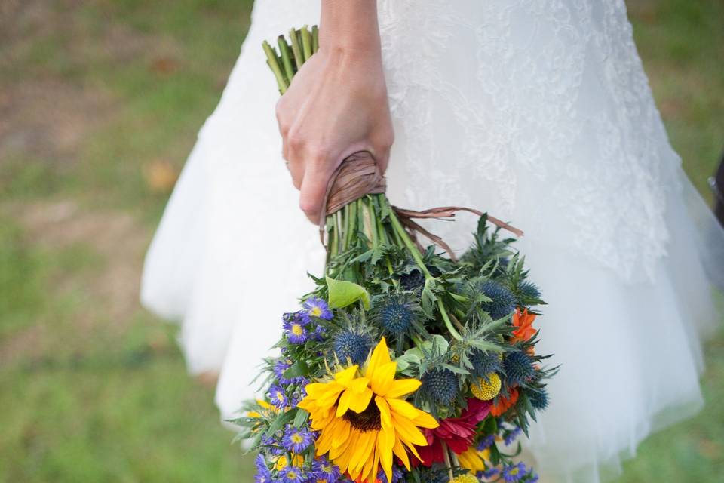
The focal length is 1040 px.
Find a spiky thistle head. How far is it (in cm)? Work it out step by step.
Pixel: (353, 339)
Edges: (345, 363), (360, 314)
Span in pixels = sqrt((360 - 345)^2 + (363 - 314)^2) = 51 px
Actual span ≈ 3.5 cm
Depth = focal length * actual span / span in pixels = 1040 * 3.5 / 51 = 71.4 cm
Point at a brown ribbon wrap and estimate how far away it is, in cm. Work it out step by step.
Pixel: (375, 183)
Edges: (329, 179), (521, 235)
Span in pixels = sqrt((521 - 329)^2 + (235 - 179)^2) = 200 px
Actual span ≈ 15.6 cm
Depth = focal length * actual span / span in pixels = 1040 * 15.6 / 200 = 81.1 cm
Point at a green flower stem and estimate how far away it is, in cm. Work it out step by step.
Pixel: (424, 272)
Edges: (393, 213), (459, 339)
Span in pixels = sqrt((459 - 393)^2 + (339 - 213)^2) = 142 px
Actual span ≈ 10.7 cm
Depth = focal length * actual span / span in pixels = 1040 * 10.7 / 142 = 78.4 cm
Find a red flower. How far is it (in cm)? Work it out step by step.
Pixel: (453, 433)
Edges: (415, 465), (490, 401)
Span in pixels = sqrt((490 - 415)^2 + (465 - 401)^2) = 99 px
Actual span ≈ 7.0 cm
Depth = focal length * actual span / span in pixels = 1040 * 7.0 / 99 = 73.5 cm
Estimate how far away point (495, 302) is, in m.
0.744
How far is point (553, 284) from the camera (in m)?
0.886
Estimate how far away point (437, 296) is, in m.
0.749
